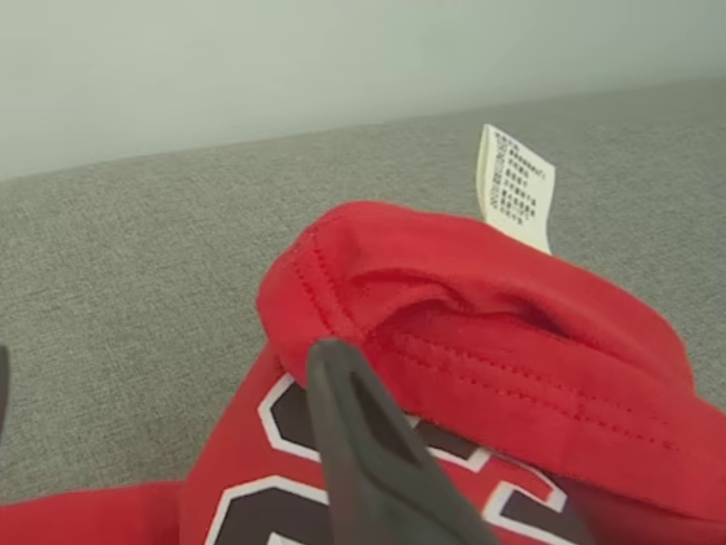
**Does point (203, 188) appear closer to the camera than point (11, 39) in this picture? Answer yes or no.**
yes

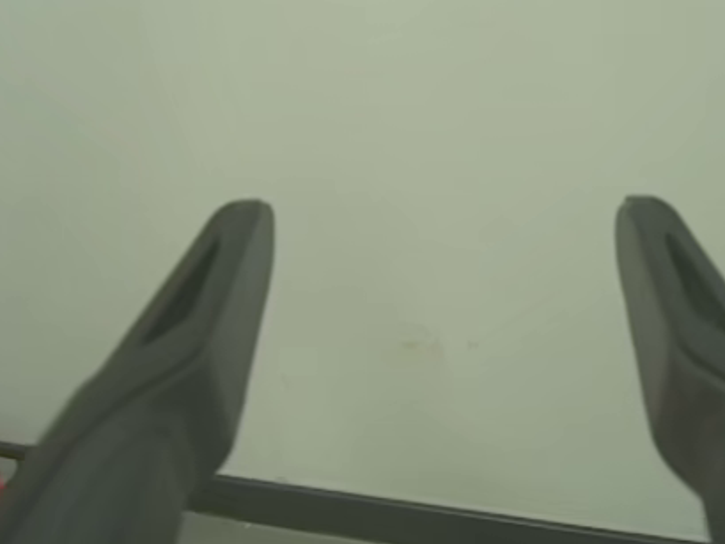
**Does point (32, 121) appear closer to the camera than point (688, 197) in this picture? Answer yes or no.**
no

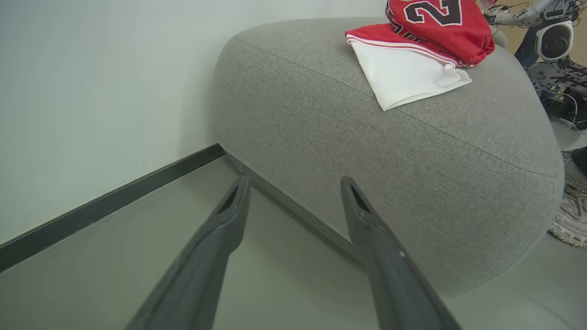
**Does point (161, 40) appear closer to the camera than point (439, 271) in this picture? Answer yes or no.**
no

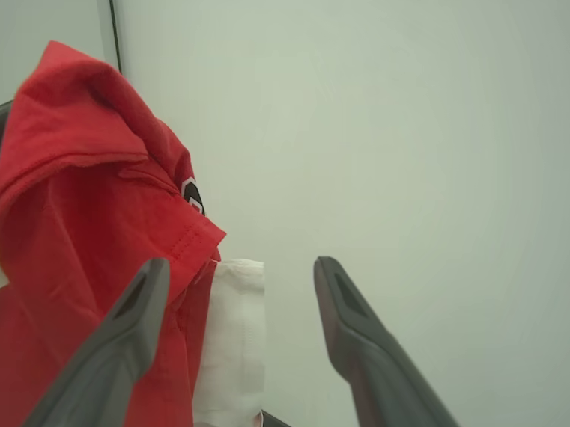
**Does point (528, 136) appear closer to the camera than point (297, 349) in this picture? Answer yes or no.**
yes

